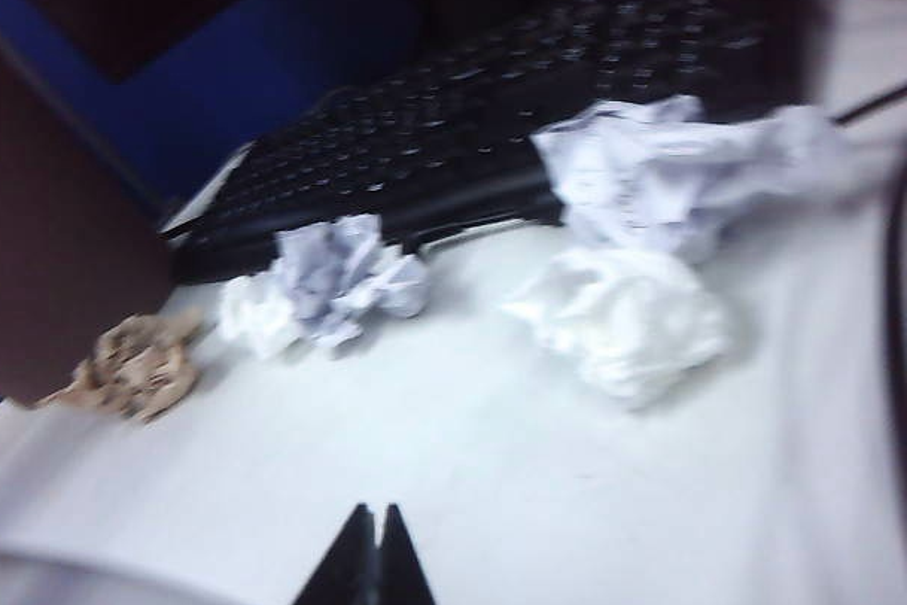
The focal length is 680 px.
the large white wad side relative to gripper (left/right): right
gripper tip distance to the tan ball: 314 mm
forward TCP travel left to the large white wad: 84 mm
